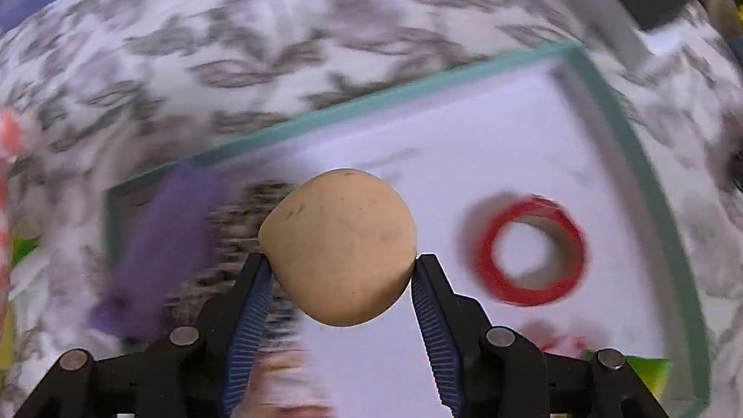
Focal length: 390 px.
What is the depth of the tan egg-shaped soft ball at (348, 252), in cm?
11.8
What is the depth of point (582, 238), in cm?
16.0
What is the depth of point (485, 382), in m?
0.067
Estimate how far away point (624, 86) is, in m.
0.205
